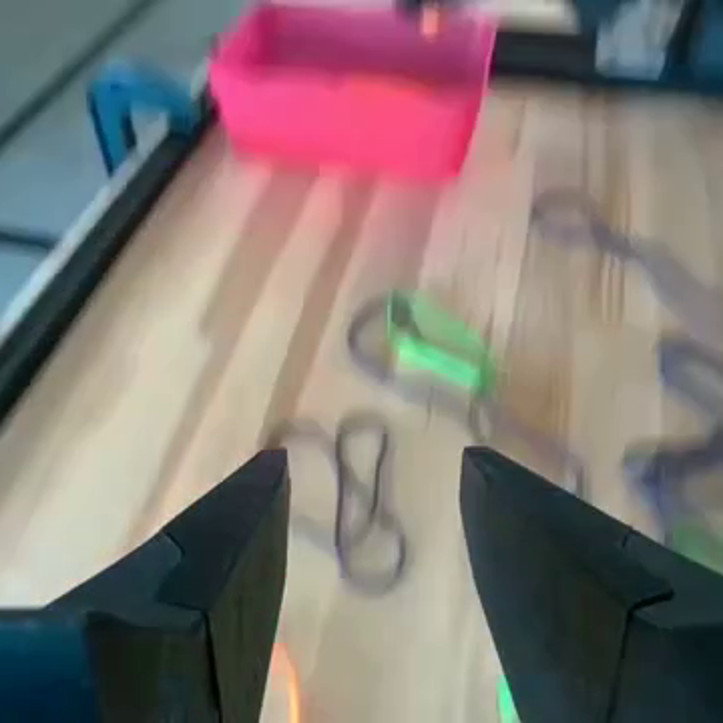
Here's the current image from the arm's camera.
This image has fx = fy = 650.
Prompt: How far ahead along the tool axis is the pink basket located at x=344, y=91 from the TCP? Report lengths in mm. Tell me briefly.
Response: 375 millimeters.

Prompt: According to the camera on the gripper, do we move up or down to point at the pink basket? Tell me briefly.
Response: Shift up, then it points at the pink basket.

